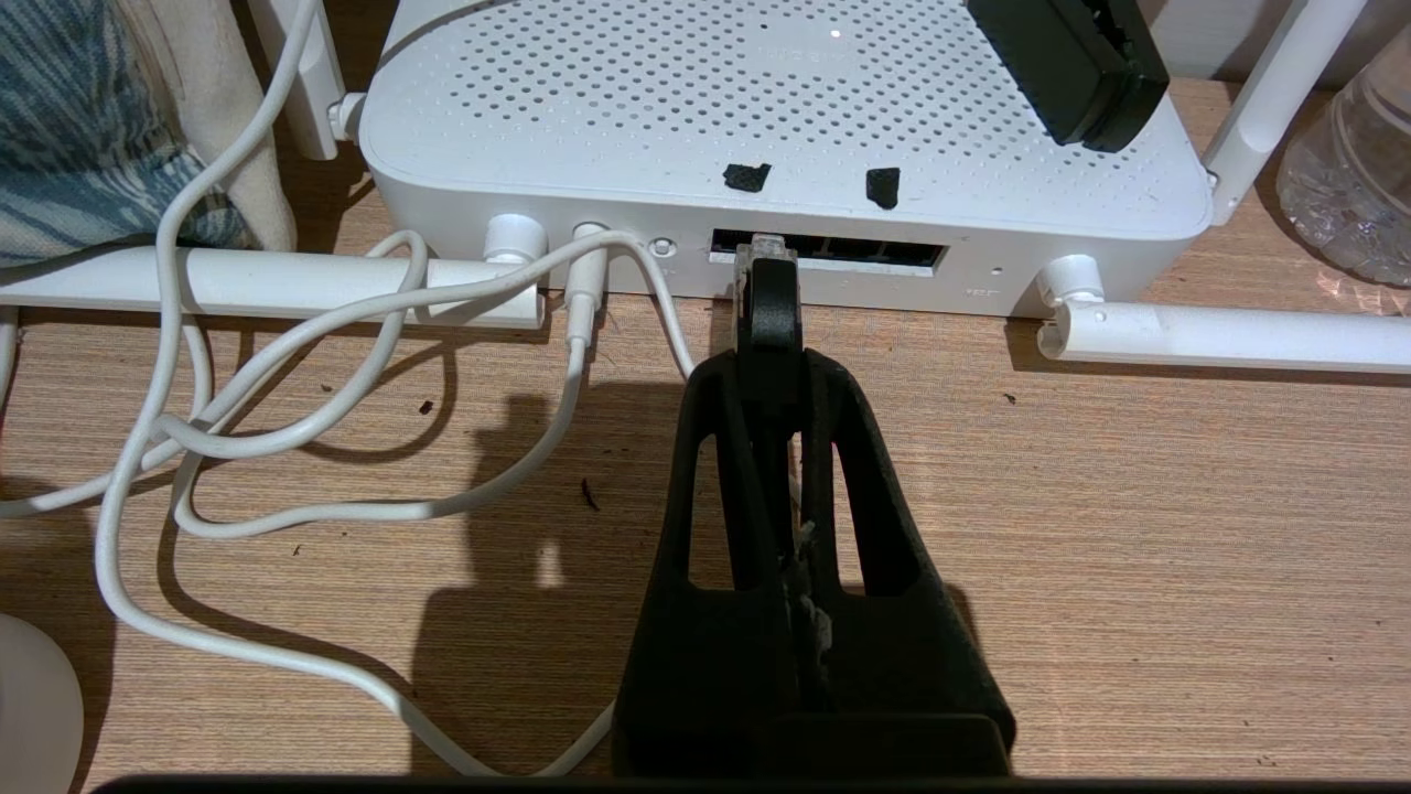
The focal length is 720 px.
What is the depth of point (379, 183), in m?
0.16
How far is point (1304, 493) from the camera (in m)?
0.17
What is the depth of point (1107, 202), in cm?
16.4
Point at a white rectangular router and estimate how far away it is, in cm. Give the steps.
Location: (560, 111)
Endpoints: (360, 119), (1205, 171)
Apparent size = sqrt((1205 - 360)^2 + (171 - 119)^2) = 847 px
Real size ≈ 19.8 cm
Distance = focal length * real size / apparent size = 720 * 19.8 / 847 = 16.8 cm
